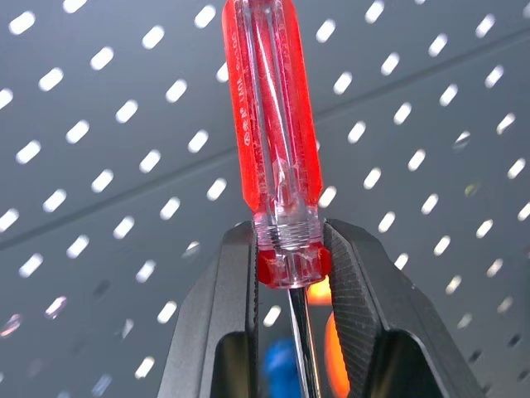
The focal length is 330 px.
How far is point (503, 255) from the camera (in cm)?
16.6
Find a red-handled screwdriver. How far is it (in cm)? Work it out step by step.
Pixel: (269, 116)
Opposite edges: (246, 201), (319, 192)
Size in the image = √((319 - 246)² + (201 - 192)²) = 74 px
Physical size ≈ 2.2 cm
Distance from the camera = focal length · physical size / size in the image = 330 · 2.2 / 74 = 9.8 cm
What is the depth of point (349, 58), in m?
0.151
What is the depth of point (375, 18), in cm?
14.9
